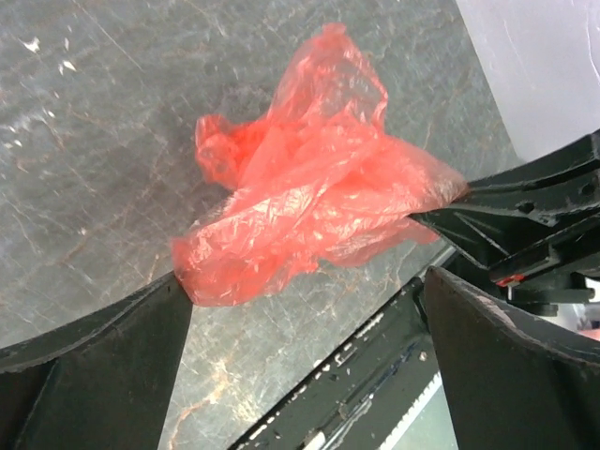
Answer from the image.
Point (292, 154) sits 8.5 inches from the camera.
Point (31, 130) sits 11.5 inches from the camera.
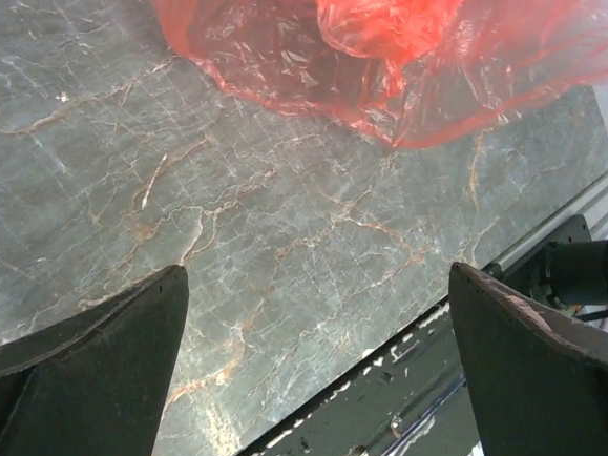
Point (292, 158) sits 11.9 inches from the camera.
Point (246, 124) sits 11.3 inches from the camera.
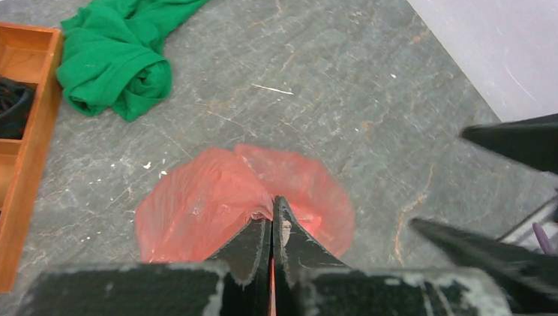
Point (85, 248) sits 15.8 inches from the camera.
Point (537, 71) sits 21.9 inches from the camera.
